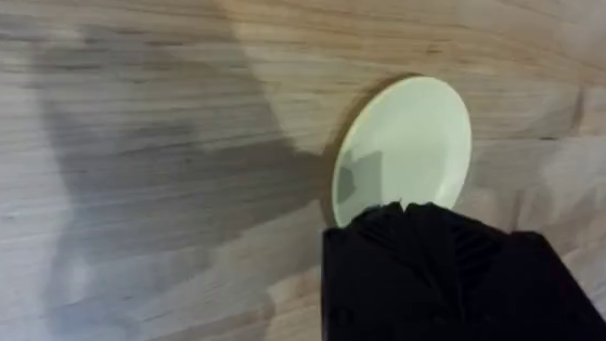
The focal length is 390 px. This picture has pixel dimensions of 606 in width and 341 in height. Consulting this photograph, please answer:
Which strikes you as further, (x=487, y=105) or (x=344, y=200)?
(x=487, y=105)

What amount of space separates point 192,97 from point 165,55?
0.019 meters

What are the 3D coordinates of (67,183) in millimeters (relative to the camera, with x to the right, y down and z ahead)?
(-87, 5, 149)

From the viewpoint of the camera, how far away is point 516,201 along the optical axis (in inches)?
13.37

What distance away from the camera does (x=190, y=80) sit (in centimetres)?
16.3

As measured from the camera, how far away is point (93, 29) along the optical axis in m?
0.140

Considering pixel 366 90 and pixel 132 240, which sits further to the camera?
pixel 366 90

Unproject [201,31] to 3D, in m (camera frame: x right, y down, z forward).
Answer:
(-0.040, -0.055, 0.160)

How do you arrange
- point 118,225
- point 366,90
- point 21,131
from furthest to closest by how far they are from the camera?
point 366,90
point 118,225
point 21,131

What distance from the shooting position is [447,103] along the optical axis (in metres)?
0.241

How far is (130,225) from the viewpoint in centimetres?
16.6

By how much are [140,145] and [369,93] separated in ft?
0.392

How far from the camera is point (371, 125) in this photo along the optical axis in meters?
0.217

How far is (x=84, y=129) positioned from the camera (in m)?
0.147

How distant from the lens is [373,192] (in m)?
0.236

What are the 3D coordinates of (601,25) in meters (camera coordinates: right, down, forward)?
(0.252, -0.123, 0.331)

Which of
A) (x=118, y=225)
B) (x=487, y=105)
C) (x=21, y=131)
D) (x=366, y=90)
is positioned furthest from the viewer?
(x=487, y=105)

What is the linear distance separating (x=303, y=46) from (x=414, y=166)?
0.359ft

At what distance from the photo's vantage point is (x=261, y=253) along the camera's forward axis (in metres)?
0.207

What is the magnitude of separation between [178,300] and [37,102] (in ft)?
0.340

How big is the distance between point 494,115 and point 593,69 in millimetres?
142

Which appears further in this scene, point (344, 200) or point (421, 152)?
point (421, 152)

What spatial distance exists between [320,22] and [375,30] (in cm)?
3.5
